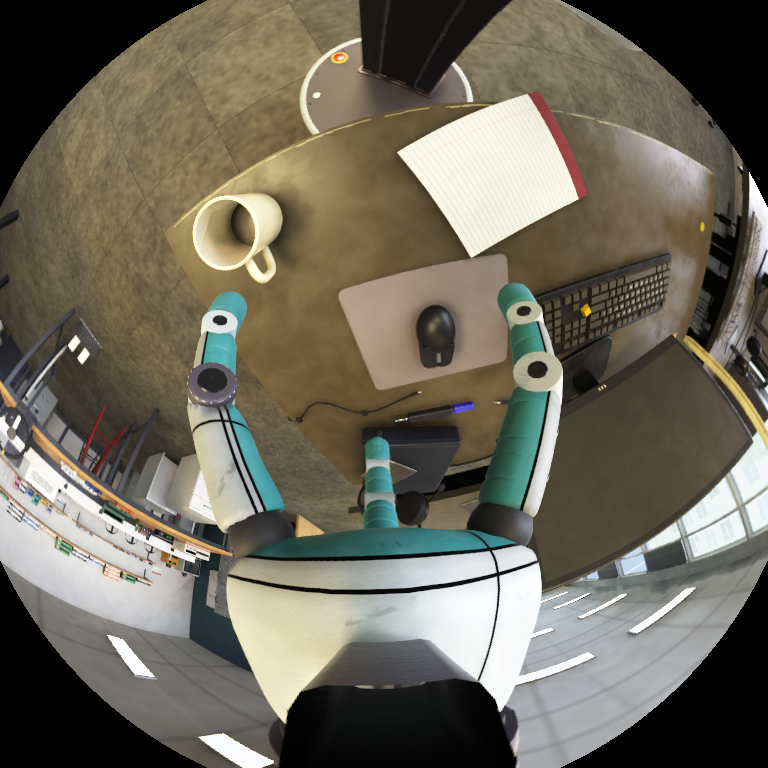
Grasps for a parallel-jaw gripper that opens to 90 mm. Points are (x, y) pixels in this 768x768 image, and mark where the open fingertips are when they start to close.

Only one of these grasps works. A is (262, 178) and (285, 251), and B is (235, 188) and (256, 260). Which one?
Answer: B

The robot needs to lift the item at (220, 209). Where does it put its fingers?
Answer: [[247, 190], [265, 250]]

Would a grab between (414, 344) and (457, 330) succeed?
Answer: Yes

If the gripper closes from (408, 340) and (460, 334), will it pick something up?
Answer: Yes

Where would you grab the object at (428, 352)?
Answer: [[410, 341], [459, 333]]

